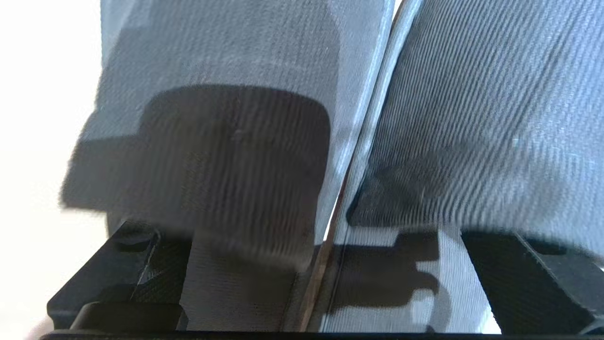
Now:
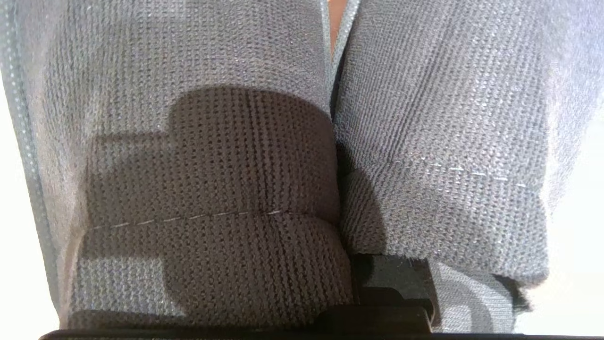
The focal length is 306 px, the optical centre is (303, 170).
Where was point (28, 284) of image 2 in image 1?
out of view
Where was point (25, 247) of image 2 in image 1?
out of view
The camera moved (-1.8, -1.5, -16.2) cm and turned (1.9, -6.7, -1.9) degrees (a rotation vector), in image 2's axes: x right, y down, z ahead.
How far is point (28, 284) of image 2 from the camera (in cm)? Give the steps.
Match in image 1: out of view, so can't triangulate
Depth ≈ 30.3 cm
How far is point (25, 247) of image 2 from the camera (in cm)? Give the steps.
Match in image 1: out of view, so can't triangulate
Depth ≈ 29.8 cm
